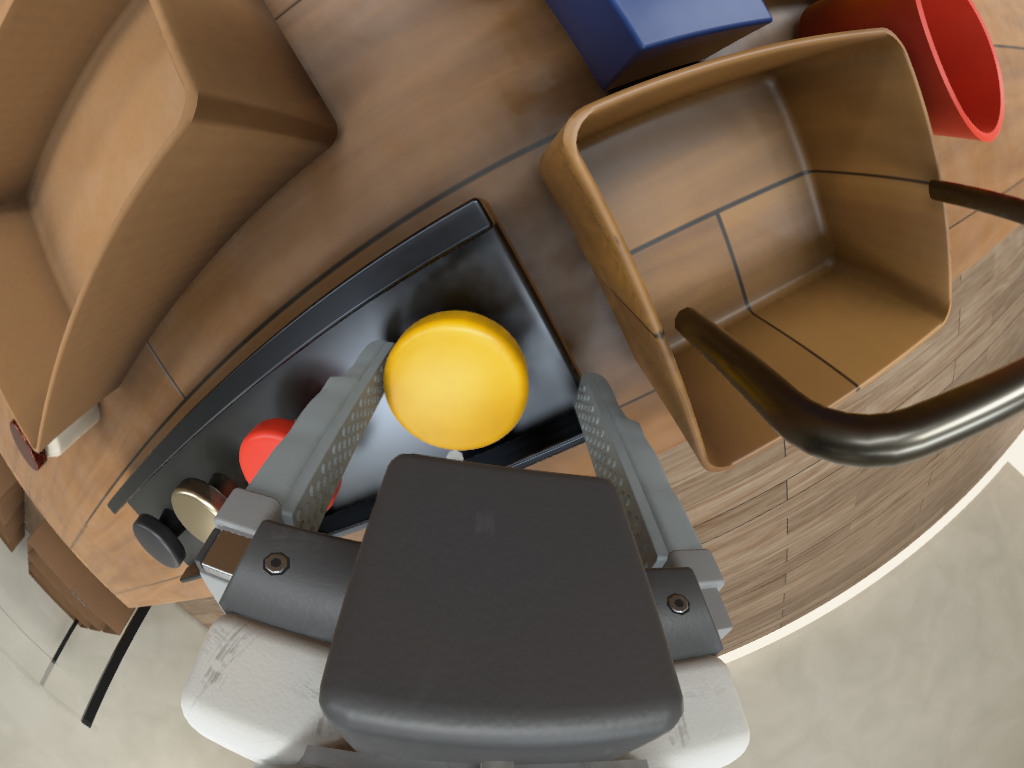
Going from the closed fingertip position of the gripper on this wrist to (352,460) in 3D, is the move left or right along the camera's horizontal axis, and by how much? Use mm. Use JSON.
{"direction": "left", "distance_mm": 76}

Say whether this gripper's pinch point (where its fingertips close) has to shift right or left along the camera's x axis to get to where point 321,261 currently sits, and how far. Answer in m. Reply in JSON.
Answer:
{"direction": "left", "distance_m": 0.084}

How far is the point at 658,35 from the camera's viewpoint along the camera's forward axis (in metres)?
0.082

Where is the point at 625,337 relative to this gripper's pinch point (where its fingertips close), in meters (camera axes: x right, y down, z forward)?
(0.066, -0.019, 0.017)

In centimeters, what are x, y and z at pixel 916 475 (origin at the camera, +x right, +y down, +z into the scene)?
(232.2, 52.5, 135.3)

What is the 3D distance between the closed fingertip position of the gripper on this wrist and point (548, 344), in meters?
0.030

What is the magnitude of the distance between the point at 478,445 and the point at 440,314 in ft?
0.169

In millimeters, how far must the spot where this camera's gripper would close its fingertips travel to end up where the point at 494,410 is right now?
30

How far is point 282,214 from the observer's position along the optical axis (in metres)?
0.162

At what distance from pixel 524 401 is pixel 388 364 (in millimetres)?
50

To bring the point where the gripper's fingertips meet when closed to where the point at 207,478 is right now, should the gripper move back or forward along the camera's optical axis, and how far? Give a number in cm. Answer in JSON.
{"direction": "forward", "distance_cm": 4.4}

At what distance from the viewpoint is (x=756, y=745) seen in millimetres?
1519

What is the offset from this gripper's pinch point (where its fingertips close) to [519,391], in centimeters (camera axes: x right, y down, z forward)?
(1.3, 0.7, -3.0)

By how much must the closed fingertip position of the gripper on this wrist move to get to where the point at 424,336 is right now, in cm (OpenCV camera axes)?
(-1.9, -1.2, -3.9)

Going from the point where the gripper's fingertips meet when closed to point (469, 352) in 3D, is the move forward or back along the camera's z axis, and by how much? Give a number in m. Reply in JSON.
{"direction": "back", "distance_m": 0.037}

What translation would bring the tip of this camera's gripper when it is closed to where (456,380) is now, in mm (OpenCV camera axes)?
(-9, 3, -32)

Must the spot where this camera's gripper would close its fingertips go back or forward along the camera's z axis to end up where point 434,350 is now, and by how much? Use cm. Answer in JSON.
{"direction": "back", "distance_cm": 3.7}

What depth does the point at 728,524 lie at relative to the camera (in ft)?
4.534

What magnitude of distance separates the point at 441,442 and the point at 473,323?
0.161ft

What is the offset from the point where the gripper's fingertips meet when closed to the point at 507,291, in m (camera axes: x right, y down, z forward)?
(0.009, -0.034, -0.010)
